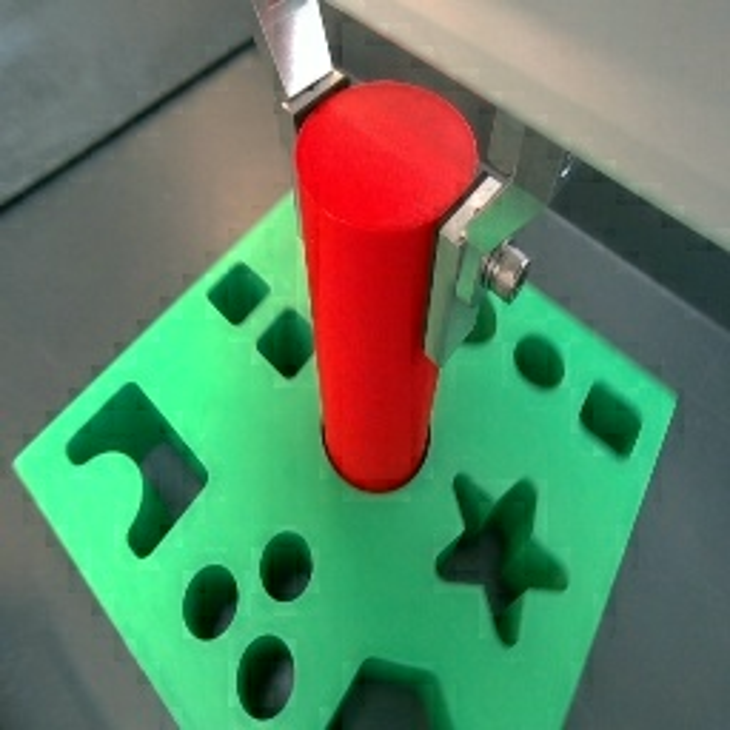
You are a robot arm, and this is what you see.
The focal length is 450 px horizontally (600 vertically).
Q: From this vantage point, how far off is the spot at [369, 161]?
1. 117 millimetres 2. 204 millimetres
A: 1
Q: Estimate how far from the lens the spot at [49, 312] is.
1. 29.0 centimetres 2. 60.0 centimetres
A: 1
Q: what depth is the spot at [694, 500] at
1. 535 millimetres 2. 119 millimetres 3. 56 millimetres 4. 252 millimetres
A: 4
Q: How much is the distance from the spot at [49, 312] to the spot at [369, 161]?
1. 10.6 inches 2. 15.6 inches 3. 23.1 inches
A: 1
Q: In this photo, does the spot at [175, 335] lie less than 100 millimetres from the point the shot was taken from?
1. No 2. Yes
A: 1
